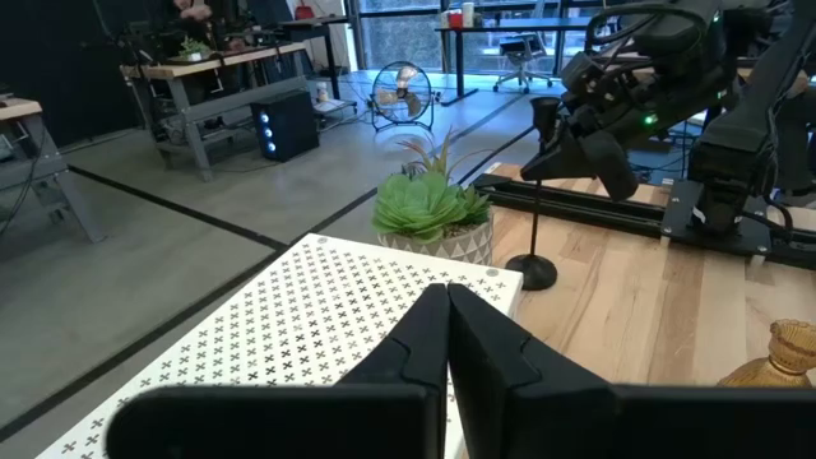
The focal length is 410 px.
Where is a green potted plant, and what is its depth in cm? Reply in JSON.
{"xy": [431, 214], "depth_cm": 42.4}
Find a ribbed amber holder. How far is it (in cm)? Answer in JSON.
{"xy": [778, 370], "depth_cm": 33.9}
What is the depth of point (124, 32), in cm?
313.9
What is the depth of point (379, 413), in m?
0.04
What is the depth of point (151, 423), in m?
0.04
